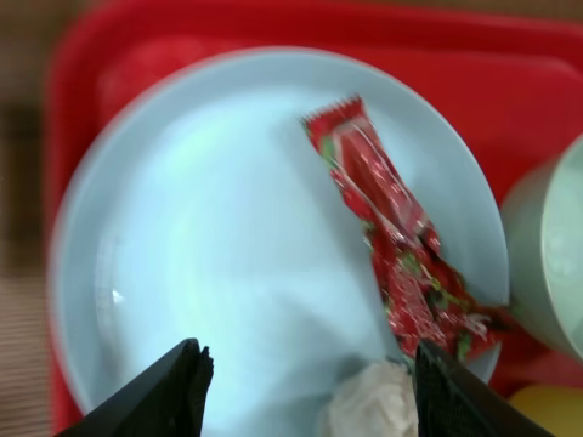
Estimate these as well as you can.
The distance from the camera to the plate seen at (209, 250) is 0.17 metres.
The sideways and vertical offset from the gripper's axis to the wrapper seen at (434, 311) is 0.06 metres right and 0.04 metres down.
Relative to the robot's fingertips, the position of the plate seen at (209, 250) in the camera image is higher.
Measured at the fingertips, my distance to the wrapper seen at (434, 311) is 0.10 metres.
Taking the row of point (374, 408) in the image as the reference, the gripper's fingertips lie above it.
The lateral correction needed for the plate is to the left.
